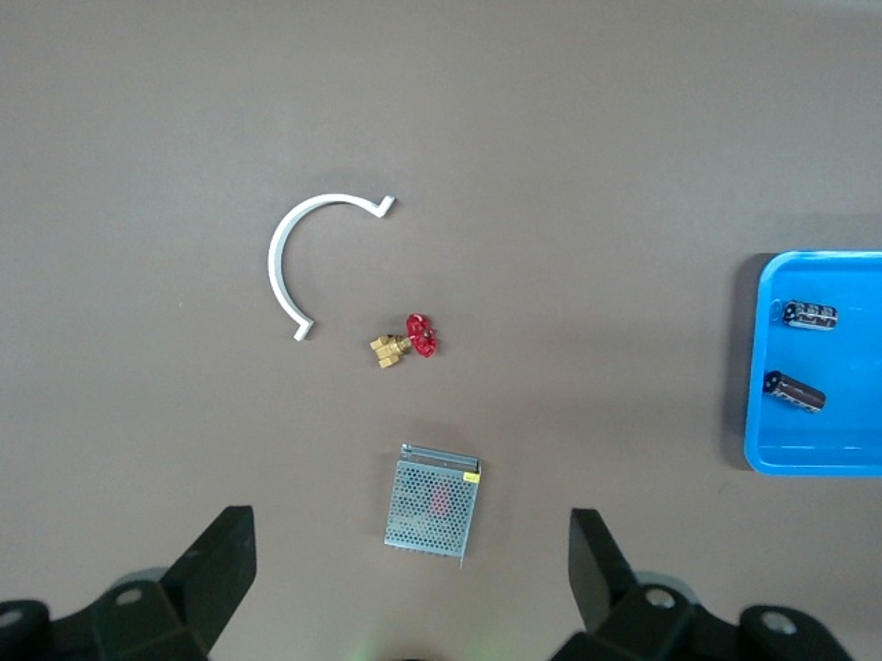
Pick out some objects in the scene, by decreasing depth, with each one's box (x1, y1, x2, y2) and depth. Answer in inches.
blue plastic tray: [744, 251, 882, 476]; 25.4 in
metal power supply: [384, 445, 481, 566]; 25.2 in
white curved plastic part: [267, 194, 396, 342]; 24.3 in
black cylindrical capacitor: [763, 370, 825, 413]; 24.0 in
black cylindrical capacitor: [783, 300, 838, 330]; 24.0 in
brass valve: [369, 313, 437, 368]; 23.7 in

